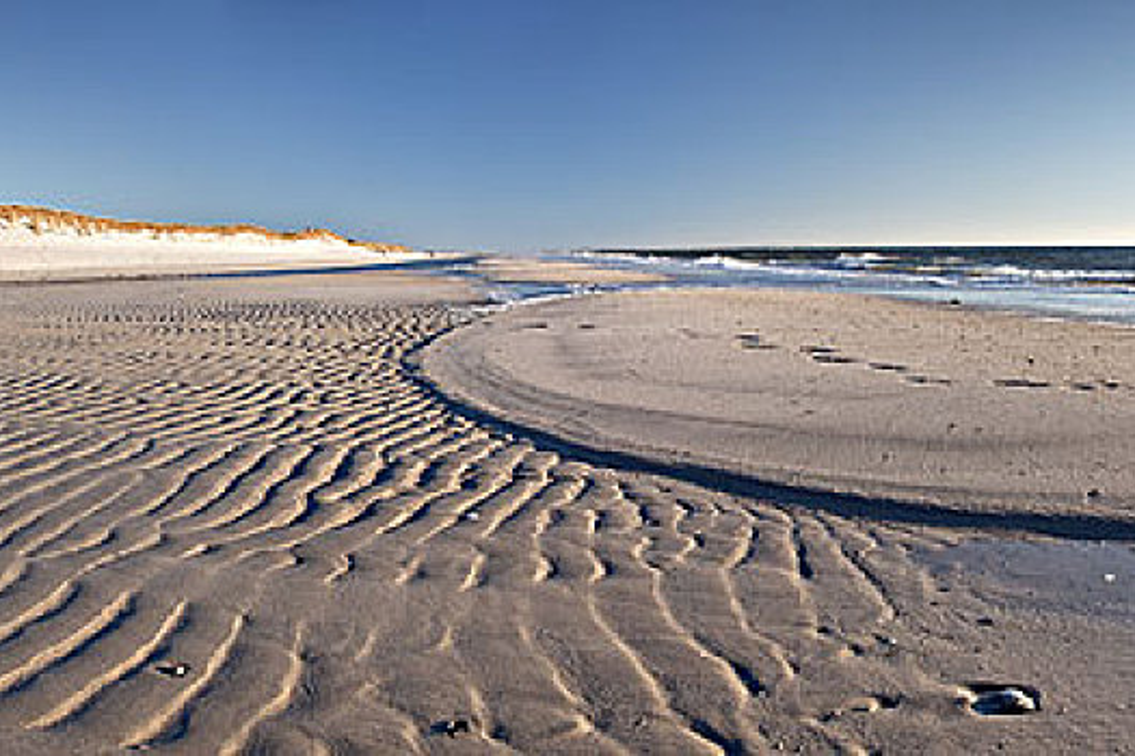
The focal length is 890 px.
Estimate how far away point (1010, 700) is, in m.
2.438
